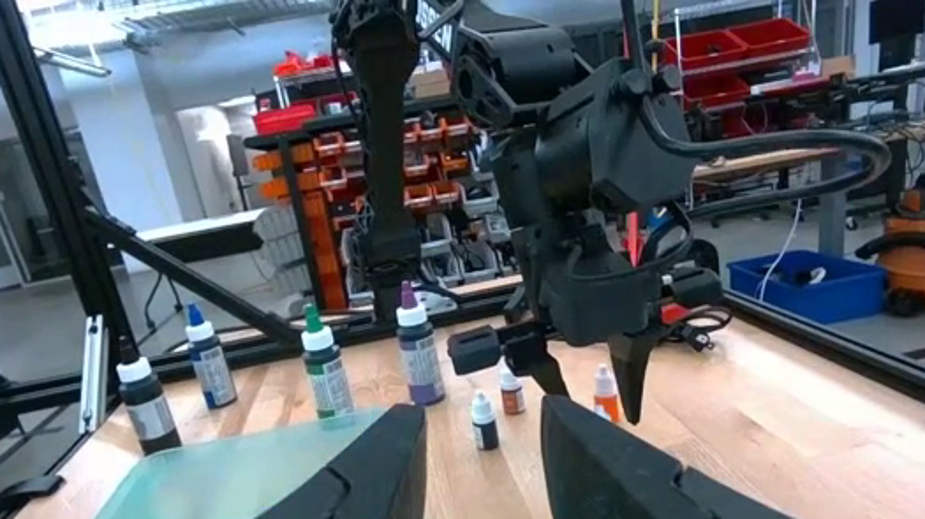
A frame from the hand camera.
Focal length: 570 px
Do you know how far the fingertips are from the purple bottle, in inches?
16.8
